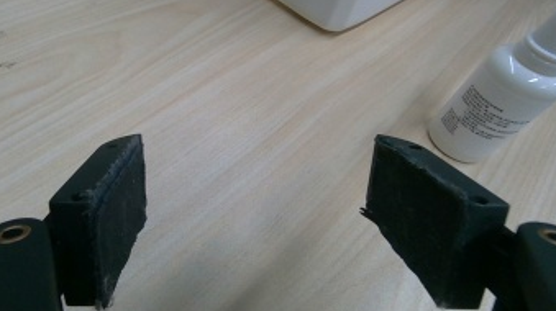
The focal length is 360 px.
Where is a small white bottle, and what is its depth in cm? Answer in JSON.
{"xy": [517, 84], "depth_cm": 13.9}
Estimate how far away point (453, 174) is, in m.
0.076
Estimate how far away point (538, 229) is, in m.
0.063
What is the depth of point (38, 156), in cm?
15.2
